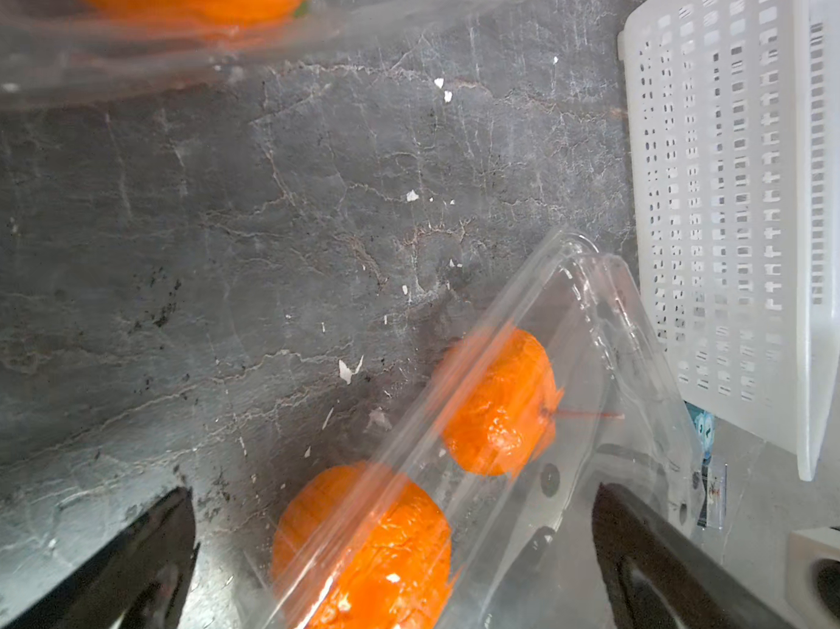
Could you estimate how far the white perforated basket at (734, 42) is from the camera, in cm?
~24.0 cm
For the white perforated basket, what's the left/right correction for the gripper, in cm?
right: 19.8 cm
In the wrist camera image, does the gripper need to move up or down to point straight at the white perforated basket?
up
